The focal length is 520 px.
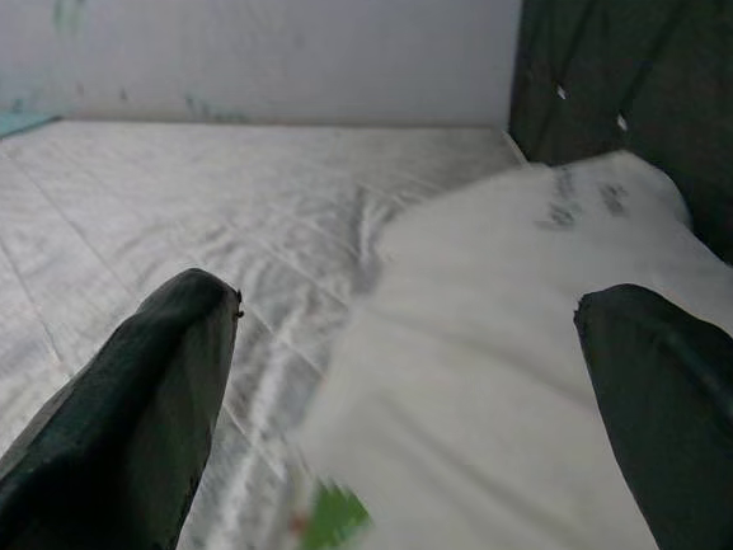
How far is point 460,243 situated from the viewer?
1.276 feet

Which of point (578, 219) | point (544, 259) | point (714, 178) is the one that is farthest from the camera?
point (714, 178)

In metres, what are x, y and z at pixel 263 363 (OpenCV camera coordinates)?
(-0.103, 0.089, 0.521)

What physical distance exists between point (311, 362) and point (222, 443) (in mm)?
125

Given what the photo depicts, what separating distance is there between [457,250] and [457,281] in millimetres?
45

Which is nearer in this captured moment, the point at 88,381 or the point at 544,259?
the point at 88,381

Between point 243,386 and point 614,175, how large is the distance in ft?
1.304

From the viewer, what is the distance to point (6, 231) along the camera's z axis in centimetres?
78.6

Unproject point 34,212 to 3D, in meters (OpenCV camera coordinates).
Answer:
(-0.543, -0.102, 0.850)

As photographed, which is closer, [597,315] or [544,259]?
[597,315]

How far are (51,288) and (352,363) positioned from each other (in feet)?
1.612

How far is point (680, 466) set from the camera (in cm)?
7.3

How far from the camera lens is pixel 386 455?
0.248 metres

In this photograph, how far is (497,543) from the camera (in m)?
0.193

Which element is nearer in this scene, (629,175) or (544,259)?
(544,259)

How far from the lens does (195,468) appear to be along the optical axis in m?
0.081

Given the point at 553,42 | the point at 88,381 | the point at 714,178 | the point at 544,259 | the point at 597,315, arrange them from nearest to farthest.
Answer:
the point at 88,381 → the point at 597,315 → the point at 544,259 → the point at 714,178 → the point at 553,42

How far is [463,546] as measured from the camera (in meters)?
0.197

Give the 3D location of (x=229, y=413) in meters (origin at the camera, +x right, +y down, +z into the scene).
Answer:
(-0.122, 0.123, 0.460)

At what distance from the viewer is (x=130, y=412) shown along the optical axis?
0.198 feet

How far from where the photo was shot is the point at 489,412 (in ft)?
0.782

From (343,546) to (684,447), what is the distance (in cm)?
18.9
